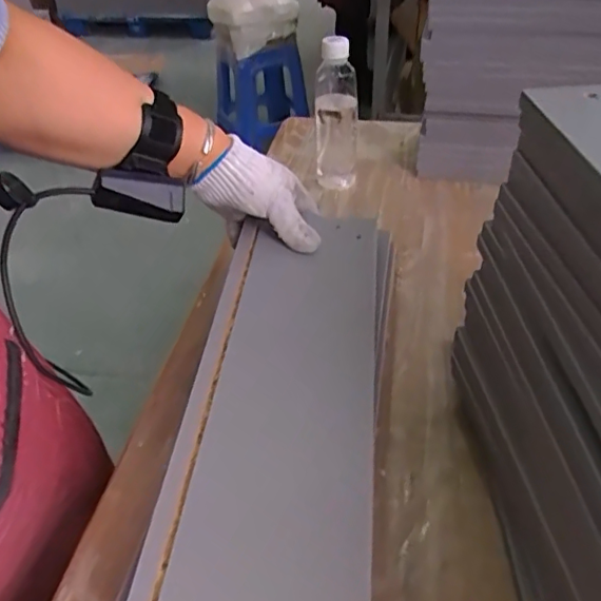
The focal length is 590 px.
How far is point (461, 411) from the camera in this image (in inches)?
18.63

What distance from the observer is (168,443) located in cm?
49.2

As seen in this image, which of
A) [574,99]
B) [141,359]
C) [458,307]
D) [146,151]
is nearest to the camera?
[574,99]

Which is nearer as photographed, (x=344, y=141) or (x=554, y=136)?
(x=554, y=136)

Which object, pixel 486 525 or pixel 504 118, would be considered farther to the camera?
pixel 504 118

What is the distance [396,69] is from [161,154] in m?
2.24

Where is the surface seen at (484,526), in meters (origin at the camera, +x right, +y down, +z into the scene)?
(0.130, 0.160, 0.415)

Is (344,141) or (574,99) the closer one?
(574,99)

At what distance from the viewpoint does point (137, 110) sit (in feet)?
1.51

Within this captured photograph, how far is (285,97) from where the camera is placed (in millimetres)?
2602

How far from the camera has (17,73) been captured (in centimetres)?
40.9

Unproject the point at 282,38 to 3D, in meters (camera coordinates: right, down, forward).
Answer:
(-0.072, -1.026, 2.298)

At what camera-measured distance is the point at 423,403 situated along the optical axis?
49.5cm

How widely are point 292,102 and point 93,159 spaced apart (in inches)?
90.52

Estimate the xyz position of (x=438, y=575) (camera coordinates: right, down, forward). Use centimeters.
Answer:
(9.4, 18.7, 39.9)

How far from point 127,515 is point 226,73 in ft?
7.92

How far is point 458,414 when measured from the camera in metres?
0.48

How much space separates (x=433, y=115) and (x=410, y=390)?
365 millimetres

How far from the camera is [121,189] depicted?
0.46 metres

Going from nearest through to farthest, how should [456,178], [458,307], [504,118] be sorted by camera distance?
[458,307] → [504,118] → [456,178]

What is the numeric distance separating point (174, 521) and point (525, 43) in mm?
568

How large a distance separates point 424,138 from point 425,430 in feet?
1.39

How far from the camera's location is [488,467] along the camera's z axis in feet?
1.43
